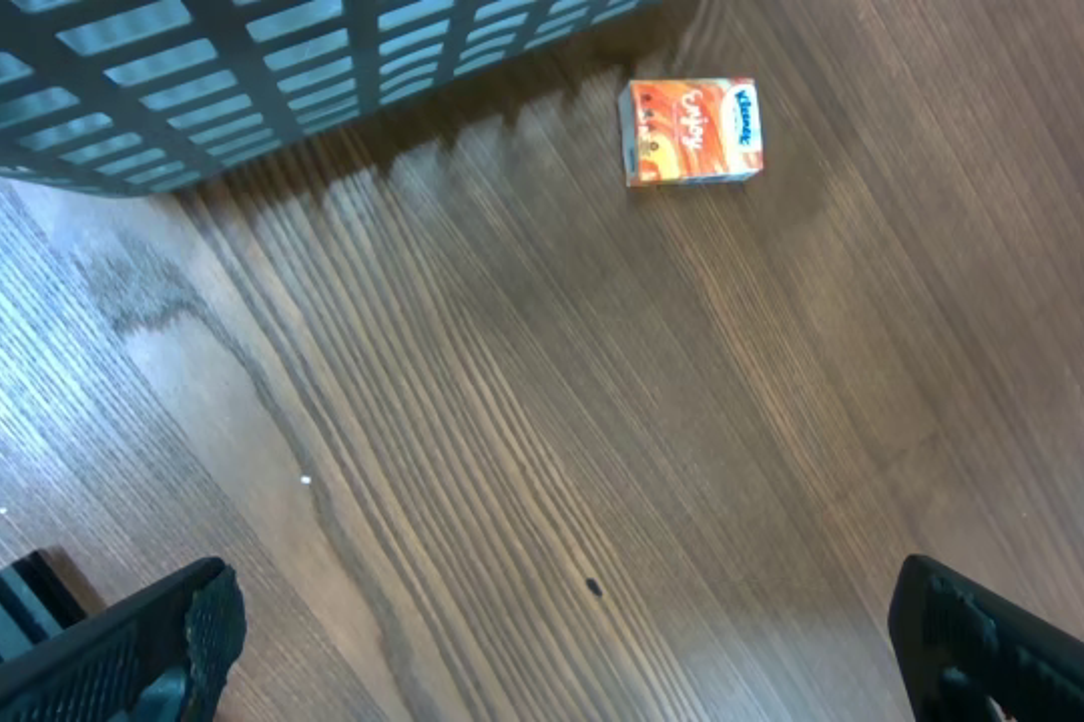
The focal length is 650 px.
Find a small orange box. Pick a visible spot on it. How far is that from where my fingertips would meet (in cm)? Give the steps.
Where the fingertips would meet: pixel (560, 593), depth: about 9.5 cm
Small orange box: pixel (689, 119), depth: about 34.5 cm
Ahead = object depth - fingertip depth = 34.5 - 9.5 = 25.0 cm
Right of the fingertips: about 6.6 cm
Down from the fingertips: about -16.3 cm
Distance = sqrt(ahead^2 + right^2 + down^2) = sqrt(25.0^2 + 6.6^2 + (-16.3)^2) = 30.6 cm
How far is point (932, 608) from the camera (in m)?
0.084
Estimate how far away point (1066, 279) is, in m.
0.438
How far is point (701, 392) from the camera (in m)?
0.380
